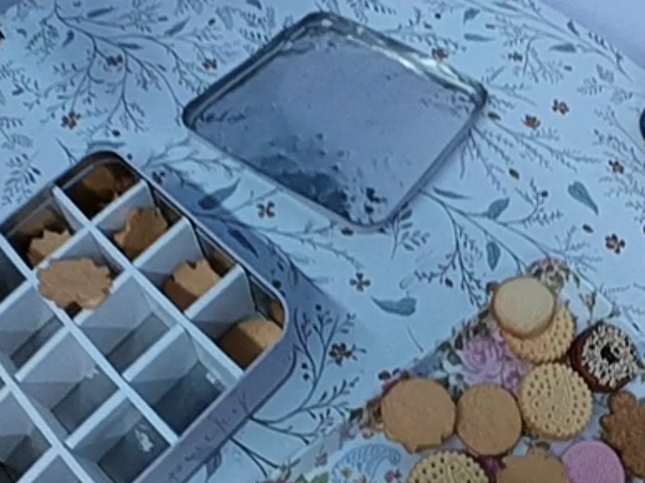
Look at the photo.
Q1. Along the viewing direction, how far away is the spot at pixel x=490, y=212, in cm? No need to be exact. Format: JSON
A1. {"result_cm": 39}

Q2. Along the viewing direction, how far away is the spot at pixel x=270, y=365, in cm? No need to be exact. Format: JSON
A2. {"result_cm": 29}

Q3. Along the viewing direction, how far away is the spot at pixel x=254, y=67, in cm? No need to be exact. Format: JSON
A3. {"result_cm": 47}

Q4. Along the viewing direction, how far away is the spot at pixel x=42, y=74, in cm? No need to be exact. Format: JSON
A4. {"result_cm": 47}

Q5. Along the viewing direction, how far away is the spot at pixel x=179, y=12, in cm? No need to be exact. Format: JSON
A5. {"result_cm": 51}

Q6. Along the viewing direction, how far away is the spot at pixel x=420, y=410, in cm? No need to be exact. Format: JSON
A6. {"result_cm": 29}

